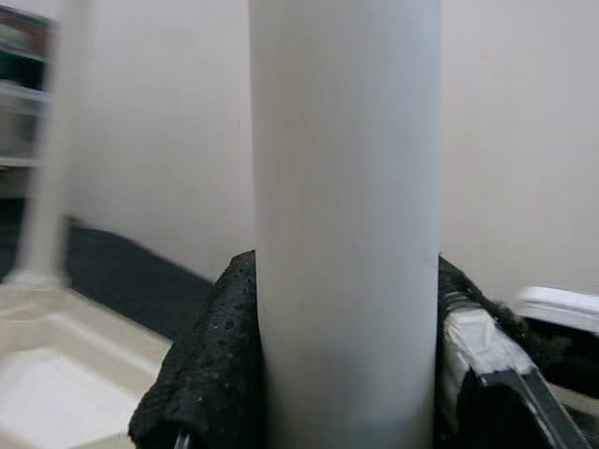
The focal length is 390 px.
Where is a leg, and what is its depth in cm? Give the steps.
Location: (344, 235)
Opposite edges: (256, 224), (438, 224)
Apparent size = 438 - 256 = 182 px
Physical size ≈ 2.9 cm
Depth = focal length × physical size / apparent size = 390 × 2.9 / 182 = 6.2 cm
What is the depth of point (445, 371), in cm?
6.2
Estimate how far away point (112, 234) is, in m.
0.842
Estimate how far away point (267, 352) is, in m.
0.064
